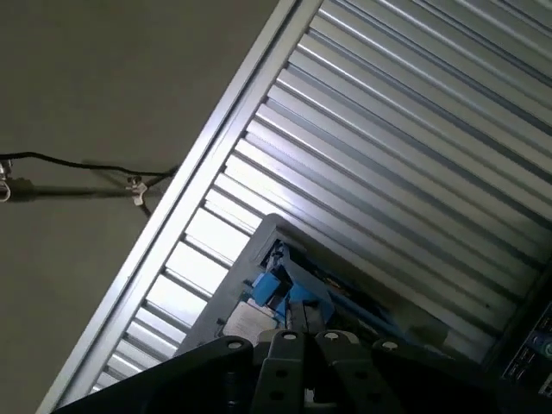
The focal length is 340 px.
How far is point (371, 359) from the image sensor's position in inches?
3.68

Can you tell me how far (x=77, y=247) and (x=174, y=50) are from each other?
28.92 inches

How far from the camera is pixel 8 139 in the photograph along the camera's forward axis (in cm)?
112.3

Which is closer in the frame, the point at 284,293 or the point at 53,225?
the point at 284,293

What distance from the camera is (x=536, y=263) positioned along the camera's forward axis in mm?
335

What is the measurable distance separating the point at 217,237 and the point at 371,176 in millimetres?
165

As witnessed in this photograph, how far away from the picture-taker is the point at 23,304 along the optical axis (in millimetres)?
1150

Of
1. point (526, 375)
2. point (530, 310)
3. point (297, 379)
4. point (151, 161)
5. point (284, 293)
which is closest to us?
point (297, 379)

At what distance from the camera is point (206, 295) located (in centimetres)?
34.0

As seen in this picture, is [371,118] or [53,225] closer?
[371,118]

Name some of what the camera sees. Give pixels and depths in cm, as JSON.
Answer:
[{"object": "disk", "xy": [278, 292], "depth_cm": 17.9}]

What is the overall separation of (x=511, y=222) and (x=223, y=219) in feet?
0.945

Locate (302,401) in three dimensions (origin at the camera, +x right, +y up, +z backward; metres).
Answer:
(0.005, -0.042, -0.073)

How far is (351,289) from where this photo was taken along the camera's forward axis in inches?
11.79

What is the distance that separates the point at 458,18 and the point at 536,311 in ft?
0.965

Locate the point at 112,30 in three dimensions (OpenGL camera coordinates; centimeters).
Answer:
(-54.9, 59.3, -111.2)

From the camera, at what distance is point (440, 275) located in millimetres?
337

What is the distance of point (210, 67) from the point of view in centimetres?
109.8
